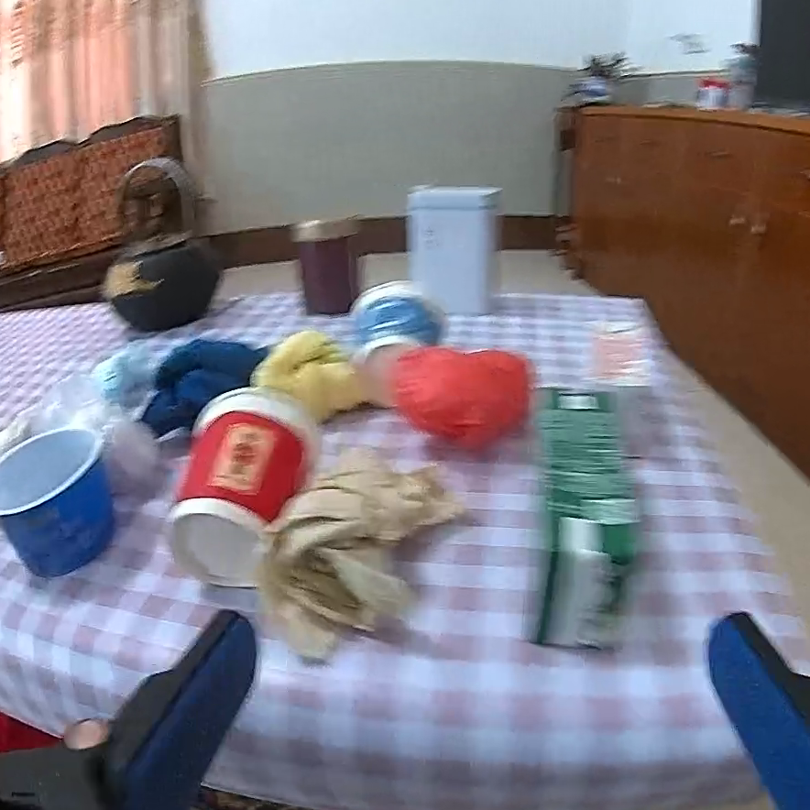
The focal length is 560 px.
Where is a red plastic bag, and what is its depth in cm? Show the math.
Pixel: (462, 397)
Endpoints: (458, 445), (464, 351)
Span in the image = sqrt((464 - 458)**2 + (445 - 351)**2) = 94 px
True span ~ 5.5 cm
Distance from the camera = focal length * true span / span in the image = 560 * 5.5 / 94 = 32.8 cm
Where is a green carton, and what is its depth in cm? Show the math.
Pixel: (589, 508)
Endpoints: (540, 517), (637, 518)
Span in the image = sqrt((637 - 540)**2 + (518 - 517)**2) = 97 px
True span ~ 3.8 cm
Distance from the camera = focal length * true span / span in the image = 560 * 3.8 / 97 = 21.9 cm
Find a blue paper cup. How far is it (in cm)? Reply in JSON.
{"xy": [60, 525], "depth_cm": 22.6}
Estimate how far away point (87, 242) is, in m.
1.90
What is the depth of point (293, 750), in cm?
19.4
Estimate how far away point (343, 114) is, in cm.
222.6
